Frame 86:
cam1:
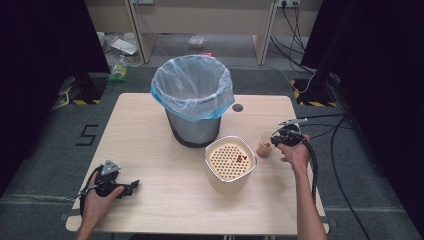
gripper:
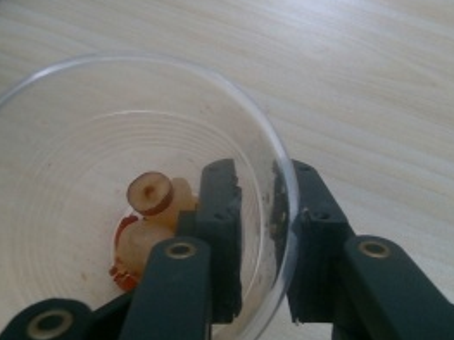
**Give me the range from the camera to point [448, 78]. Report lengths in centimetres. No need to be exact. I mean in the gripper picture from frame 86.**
20 cm.

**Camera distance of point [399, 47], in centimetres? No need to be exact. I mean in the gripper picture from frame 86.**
21 cm.

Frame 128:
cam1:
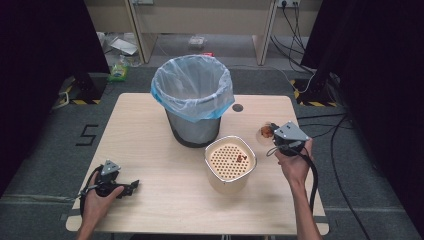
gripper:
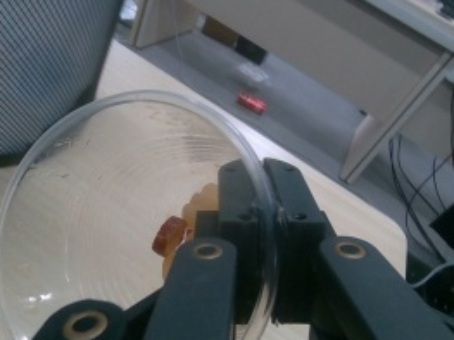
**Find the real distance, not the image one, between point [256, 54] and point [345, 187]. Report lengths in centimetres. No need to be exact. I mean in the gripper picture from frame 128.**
94 cm.

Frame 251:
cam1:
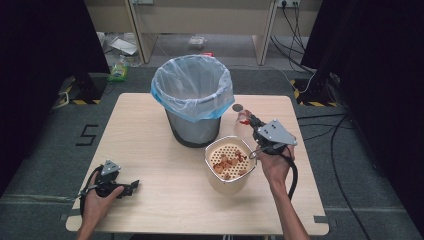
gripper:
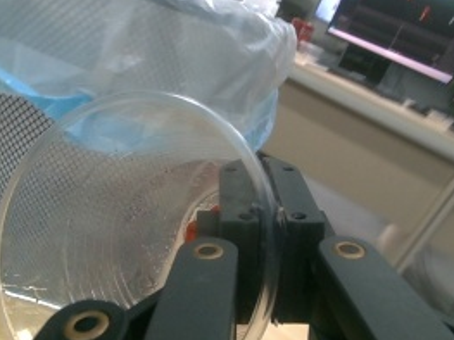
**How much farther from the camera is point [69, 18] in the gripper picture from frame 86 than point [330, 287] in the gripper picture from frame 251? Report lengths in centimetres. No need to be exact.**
15 cm.

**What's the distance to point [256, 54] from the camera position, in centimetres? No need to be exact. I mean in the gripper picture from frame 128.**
212 cm.

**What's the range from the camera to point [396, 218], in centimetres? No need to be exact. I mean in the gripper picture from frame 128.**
164 cm.

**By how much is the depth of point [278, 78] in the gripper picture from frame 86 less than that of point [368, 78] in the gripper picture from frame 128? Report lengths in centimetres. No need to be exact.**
121 cm.

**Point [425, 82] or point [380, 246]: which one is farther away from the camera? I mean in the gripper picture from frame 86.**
Point [425, 82].

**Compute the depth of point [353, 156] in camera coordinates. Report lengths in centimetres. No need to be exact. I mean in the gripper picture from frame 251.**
148 cm.

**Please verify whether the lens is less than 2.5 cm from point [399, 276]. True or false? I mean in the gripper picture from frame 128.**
False.

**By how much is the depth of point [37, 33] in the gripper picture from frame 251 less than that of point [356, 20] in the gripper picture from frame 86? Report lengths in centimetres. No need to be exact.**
6 cm.

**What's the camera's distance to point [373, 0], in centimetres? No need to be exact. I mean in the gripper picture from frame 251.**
160 cm.

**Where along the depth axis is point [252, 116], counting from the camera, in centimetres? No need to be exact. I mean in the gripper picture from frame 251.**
21 cm.

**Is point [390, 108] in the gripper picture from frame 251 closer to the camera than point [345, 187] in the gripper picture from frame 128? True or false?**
True.

